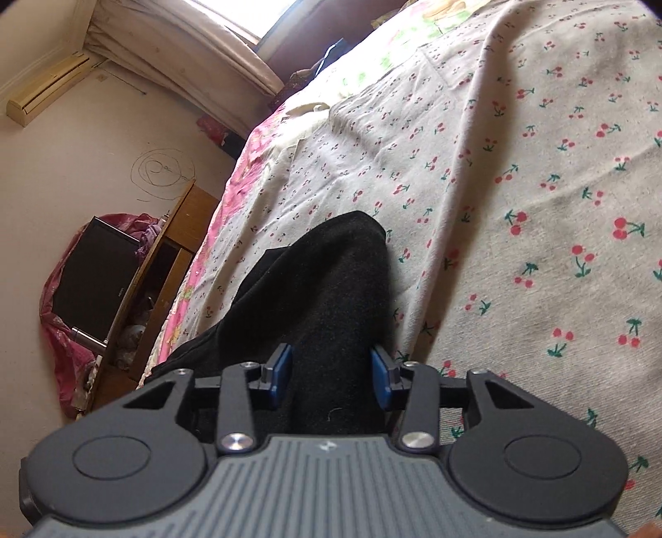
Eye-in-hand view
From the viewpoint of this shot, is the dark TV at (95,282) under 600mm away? no
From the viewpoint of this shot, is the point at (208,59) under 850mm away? no
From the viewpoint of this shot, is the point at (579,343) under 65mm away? no
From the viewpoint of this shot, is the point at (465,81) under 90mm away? no
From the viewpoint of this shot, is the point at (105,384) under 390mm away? no
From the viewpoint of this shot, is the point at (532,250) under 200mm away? yes
